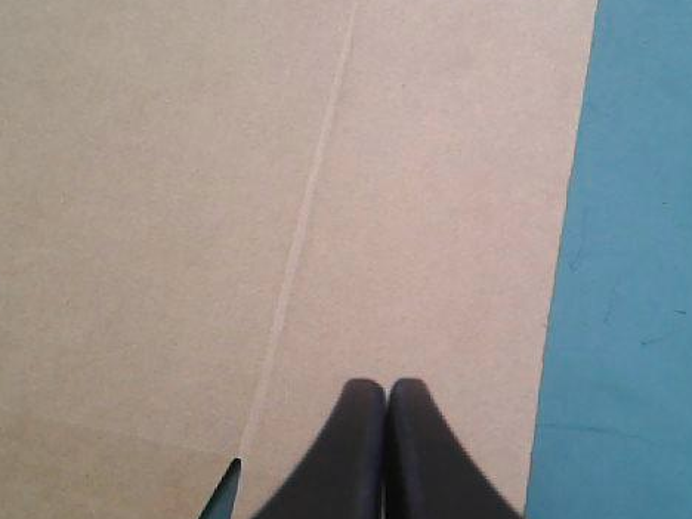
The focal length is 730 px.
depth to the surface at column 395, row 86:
30.1 cm
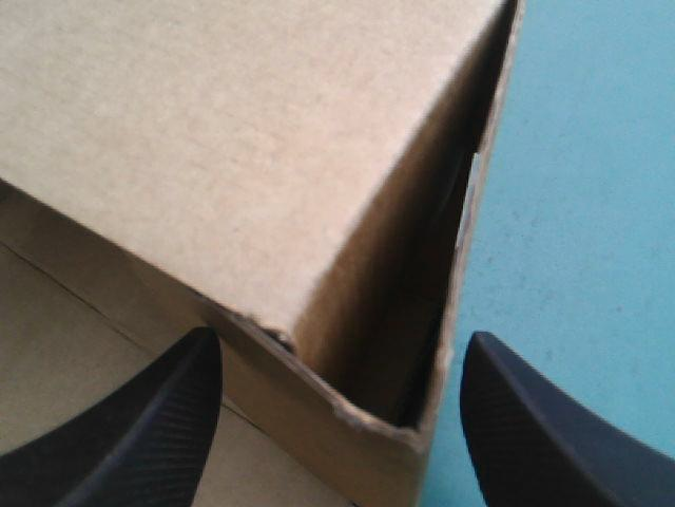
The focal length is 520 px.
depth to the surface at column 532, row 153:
31.5 cm
